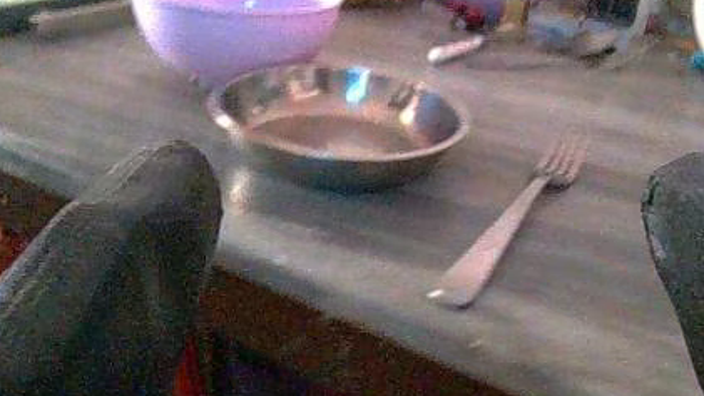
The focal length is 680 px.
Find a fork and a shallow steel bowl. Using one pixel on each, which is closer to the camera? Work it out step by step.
Fork: pixel (507, 223), depth ~ 33.4 cm
Shallow steel bowl: pixel (340, 122), depth ~ 40.9 cm
Compare the depths: 33.4 < 40.9
Closer: fork
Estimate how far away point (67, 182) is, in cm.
33.8
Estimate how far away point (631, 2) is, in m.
0.742
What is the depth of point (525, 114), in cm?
48.3
